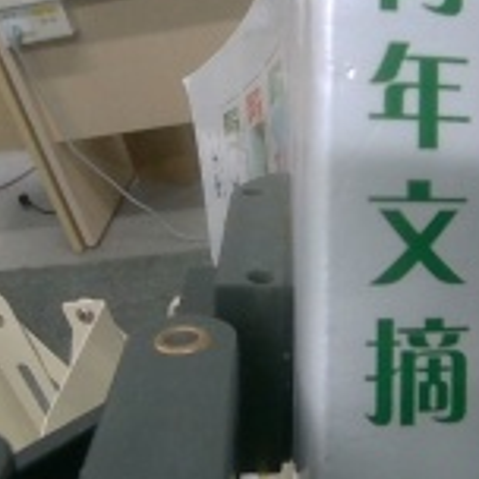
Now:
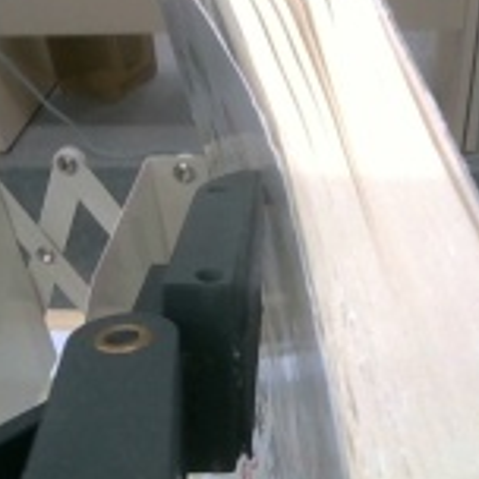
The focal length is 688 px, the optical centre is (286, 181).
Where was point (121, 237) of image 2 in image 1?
hidden
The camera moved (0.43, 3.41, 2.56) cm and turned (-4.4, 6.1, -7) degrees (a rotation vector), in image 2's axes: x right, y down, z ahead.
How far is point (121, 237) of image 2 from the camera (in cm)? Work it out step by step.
In image 1: hidden, so can't triangulate
Estimated depth: about 24.9 cm
